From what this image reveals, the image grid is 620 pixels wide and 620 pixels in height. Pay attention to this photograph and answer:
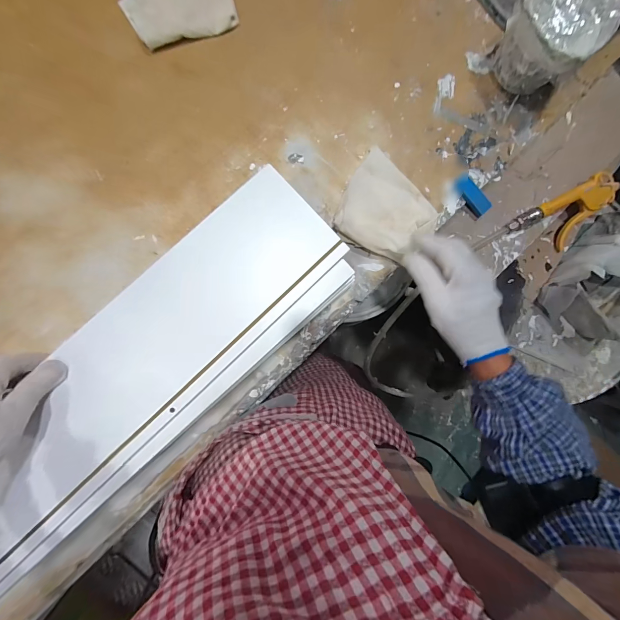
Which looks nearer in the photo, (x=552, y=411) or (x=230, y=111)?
(x=552, y=411)

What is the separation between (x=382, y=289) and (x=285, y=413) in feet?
1.102

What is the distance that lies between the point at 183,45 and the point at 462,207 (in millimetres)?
496

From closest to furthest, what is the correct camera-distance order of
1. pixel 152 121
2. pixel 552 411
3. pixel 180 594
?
pixel 180 594, pixel 552 411, pixel 152 121

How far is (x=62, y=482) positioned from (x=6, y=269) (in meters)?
0.298

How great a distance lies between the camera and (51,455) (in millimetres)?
371

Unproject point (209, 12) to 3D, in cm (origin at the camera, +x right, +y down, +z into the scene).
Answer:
(-15.0, -44.9, 45.4)

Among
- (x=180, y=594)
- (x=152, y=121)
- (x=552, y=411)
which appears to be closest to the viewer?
(x=180, y=594)

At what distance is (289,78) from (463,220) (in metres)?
0.356

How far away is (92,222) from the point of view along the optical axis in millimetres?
466

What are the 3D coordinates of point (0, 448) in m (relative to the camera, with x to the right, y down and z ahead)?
(-0.291, 0.129, 0.324)

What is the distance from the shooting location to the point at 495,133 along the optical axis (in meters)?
0.486

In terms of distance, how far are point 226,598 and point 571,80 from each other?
79.9cm

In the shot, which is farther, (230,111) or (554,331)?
(554,331)

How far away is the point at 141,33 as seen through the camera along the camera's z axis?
448mm

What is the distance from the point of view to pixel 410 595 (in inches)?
6.50

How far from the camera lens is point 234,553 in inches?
8.28

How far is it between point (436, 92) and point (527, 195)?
227 mm

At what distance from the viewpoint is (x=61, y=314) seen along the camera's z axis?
464mm

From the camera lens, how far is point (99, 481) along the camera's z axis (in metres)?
0.378

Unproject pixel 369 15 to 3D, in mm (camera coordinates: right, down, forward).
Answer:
(97, -475, 472)

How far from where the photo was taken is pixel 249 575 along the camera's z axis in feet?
0.637
